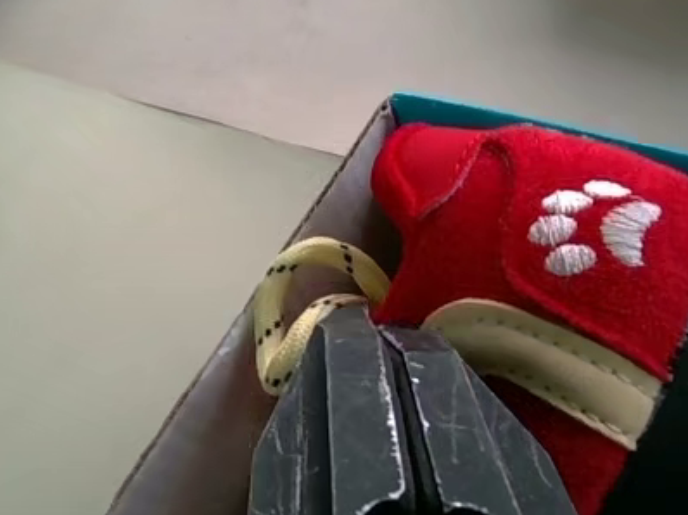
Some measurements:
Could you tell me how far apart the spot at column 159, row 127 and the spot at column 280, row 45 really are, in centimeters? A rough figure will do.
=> approximately 5 cm
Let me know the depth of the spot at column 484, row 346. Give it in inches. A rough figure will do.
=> approximately 4 in
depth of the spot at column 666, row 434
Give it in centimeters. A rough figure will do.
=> approximately 9 cm
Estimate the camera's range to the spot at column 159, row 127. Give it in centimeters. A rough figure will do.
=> approximately 23 cm
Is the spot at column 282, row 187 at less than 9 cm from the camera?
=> no
